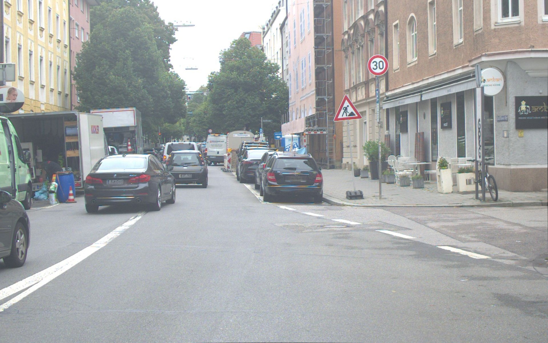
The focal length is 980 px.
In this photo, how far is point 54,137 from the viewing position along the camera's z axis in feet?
126

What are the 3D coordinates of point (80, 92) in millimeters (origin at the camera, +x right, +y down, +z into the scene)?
(-15319, -5984, 78041)

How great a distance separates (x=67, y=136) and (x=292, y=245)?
2416 centimetres

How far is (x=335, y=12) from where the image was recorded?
67.6m

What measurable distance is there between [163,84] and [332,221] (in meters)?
54.7

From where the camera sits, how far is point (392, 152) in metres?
39.1

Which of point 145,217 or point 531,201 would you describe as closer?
point 145,217

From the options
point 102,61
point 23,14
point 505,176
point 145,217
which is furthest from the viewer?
point 102,61

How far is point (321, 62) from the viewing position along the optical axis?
6472cm

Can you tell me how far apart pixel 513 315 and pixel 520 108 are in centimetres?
1877

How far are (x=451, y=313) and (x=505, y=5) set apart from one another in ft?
65.0

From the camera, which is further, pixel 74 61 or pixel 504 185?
pixel 74 61

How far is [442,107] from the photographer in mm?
36983

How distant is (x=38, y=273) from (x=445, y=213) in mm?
11952

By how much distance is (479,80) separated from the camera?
30107 mm

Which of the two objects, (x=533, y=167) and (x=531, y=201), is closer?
(x=531, y=201)

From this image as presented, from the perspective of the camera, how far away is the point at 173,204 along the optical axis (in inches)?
1071

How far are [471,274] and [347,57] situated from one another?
52.3 m

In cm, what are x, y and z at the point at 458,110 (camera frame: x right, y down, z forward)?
(646, -197, 3392)

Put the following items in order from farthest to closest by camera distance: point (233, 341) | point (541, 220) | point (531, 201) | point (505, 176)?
point (505, 176) > point (531, 201) > point (541, 220) > point (233, 341)

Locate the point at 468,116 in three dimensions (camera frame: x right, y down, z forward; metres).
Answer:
(6.64, -1.74, 33.14)

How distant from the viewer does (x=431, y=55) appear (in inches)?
1510

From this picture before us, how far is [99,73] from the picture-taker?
73409 millimetres
